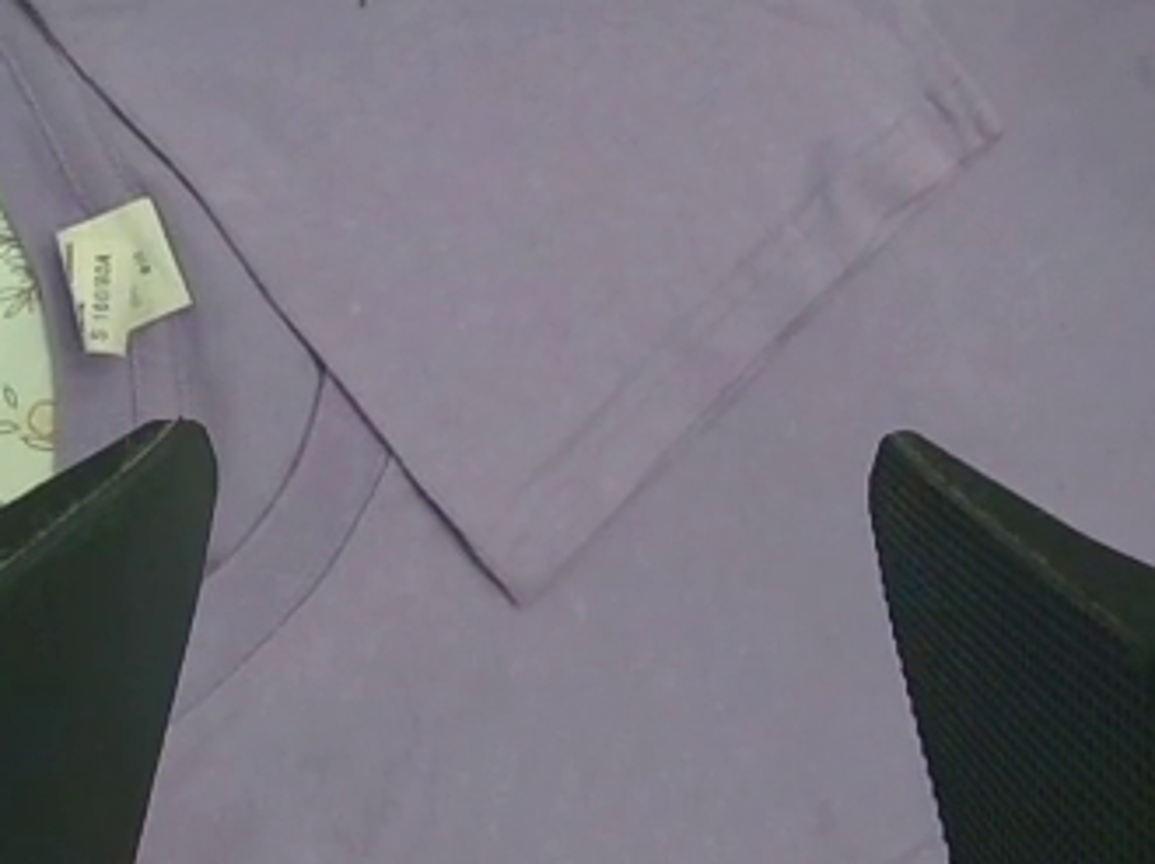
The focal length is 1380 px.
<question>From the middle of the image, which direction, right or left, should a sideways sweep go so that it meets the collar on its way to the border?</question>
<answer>Left</answer>
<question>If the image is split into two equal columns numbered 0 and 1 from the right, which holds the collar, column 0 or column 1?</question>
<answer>Column 1</answer>
